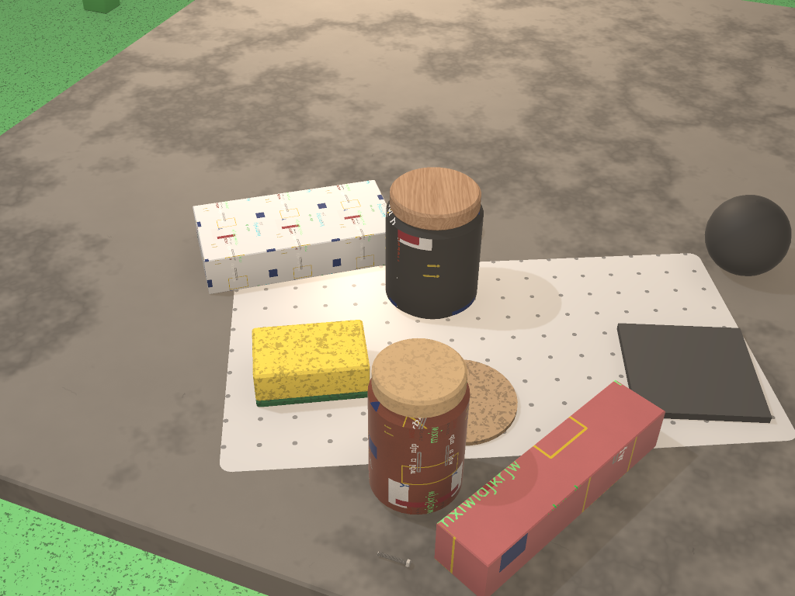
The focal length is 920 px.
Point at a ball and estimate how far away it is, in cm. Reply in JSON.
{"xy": [748, 235], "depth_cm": 78.6}
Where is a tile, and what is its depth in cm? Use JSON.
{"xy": [693, 372], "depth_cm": 72.8}
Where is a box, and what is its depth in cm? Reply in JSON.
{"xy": [291, 235], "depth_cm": 81.1}
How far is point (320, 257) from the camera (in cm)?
81.3
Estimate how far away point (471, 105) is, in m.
1.076
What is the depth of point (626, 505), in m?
0.635
